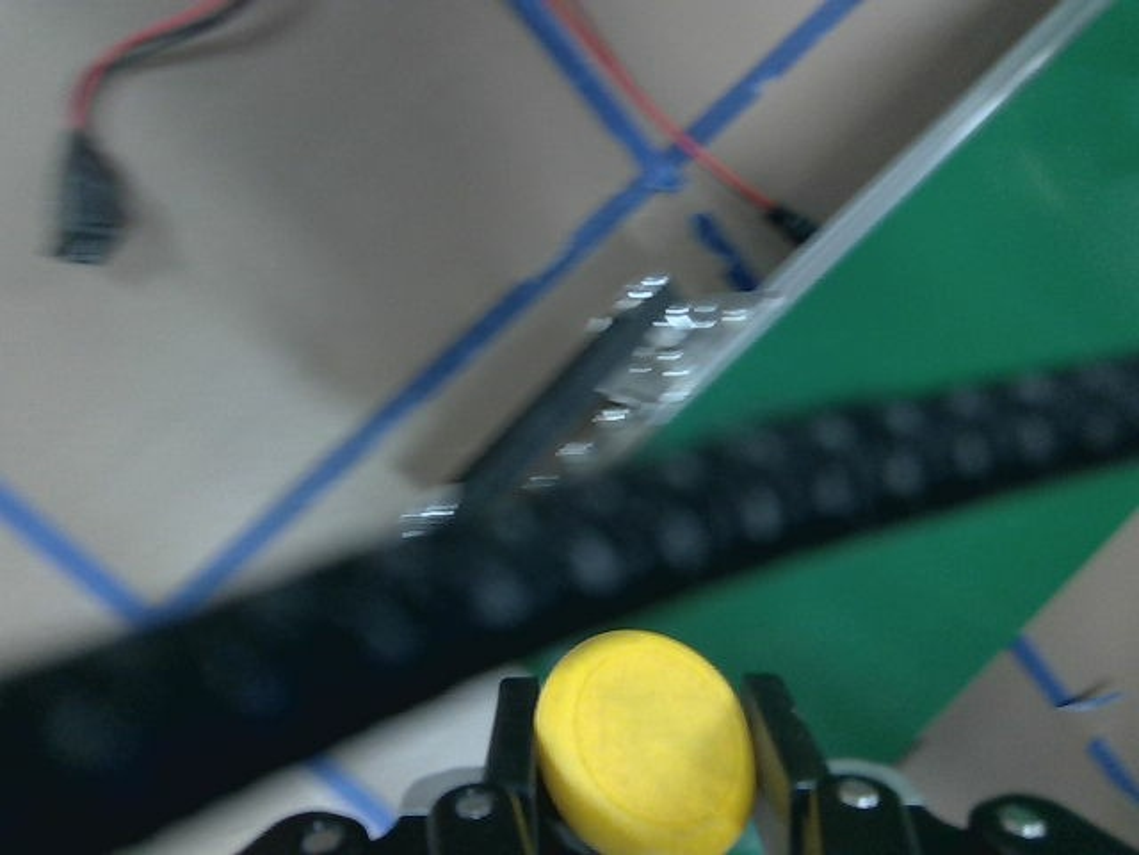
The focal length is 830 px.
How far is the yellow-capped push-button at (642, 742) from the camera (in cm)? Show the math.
Physical size ≈ 3.7 cm
Edge pixels: (538, 742), (750, 742)
Apparent size = 750 - 538 = 212 px
Distance from the camera = focal length × physical size / apparent size = 830 × 3.7 / 212 = 14.5 cm
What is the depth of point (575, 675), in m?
0.146
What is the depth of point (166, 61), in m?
0.263
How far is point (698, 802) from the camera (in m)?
0.134
